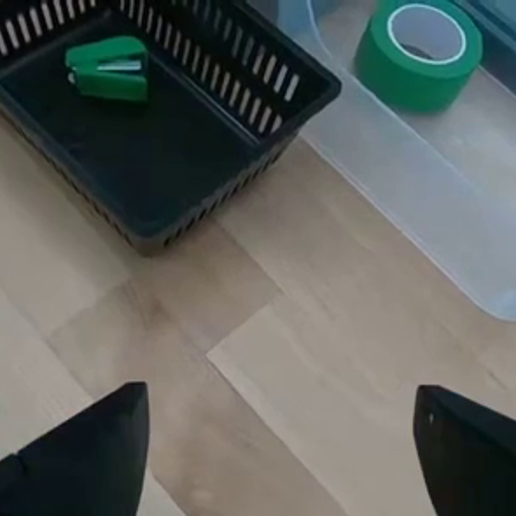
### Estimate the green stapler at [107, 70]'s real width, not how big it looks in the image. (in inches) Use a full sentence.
To fit around the green stapler at [107, 70], the fingers should spread 1.4 in.

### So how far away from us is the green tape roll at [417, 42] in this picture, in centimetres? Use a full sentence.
The green tape roll at [417, 42] lies at roughly 30.3 cm from the camera.

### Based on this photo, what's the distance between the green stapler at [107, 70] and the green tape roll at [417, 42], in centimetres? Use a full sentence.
A straight line from the green stapler at [107, 70] to the green tape roll at [417, 42] would be 16.4 cm long.

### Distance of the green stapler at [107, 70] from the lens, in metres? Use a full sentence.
The green stapler at [107, 70] sits 0.272 m from the camera.

